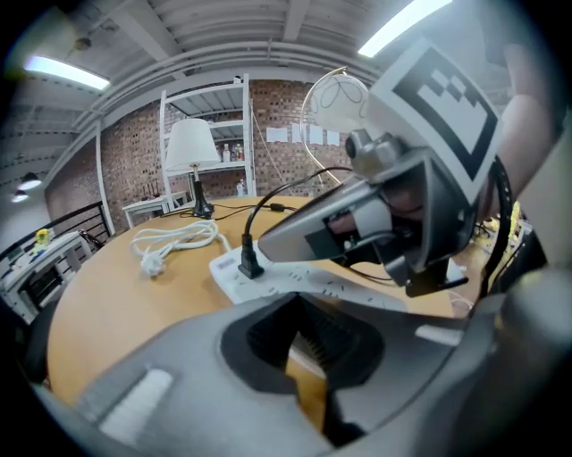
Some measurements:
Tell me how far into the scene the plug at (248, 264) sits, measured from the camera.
I'd estimate 5.0in.
